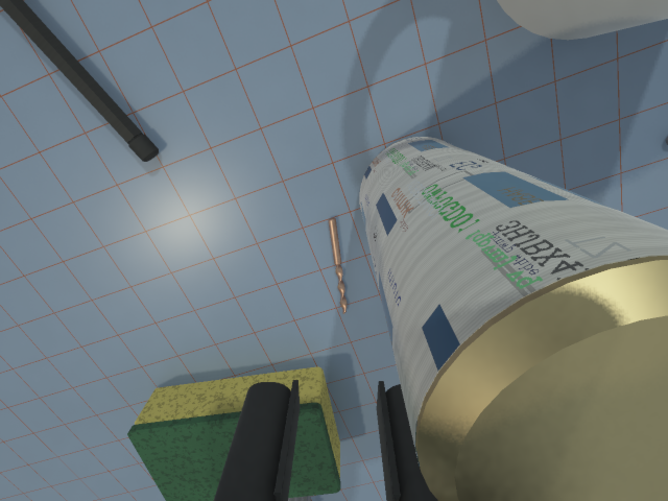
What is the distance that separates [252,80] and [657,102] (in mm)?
175

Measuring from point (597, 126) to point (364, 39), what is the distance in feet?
0.360

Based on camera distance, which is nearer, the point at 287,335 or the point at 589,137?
the point at 589,137

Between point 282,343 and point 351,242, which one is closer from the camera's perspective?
point 351,242

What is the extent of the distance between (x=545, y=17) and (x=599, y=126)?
60 mm

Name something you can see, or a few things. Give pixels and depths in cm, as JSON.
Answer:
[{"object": "can", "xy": [520, 329], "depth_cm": 3.9}, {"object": "pencil", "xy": [79, 77], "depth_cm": 14.0}, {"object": "sponge", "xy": [206, 425], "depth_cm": 18.3}]

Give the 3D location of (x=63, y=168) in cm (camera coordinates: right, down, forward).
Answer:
(-12.7, -3.8, 16.2)

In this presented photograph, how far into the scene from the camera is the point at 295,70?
146 mm

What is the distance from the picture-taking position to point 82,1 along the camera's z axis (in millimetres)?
136

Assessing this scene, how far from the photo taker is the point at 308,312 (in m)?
0.194

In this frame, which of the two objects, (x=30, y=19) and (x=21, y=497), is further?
(x=21, y=497)

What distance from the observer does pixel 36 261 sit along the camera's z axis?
0.182 metres

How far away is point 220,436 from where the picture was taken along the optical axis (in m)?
0.187

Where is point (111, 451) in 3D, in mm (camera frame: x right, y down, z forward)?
(-154, 139, 241)

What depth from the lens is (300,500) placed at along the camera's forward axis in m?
0.248

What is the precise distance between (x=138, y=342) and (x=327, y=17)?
195mm

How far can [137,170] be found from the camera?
0.163 m

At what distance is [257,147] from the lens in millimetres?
158
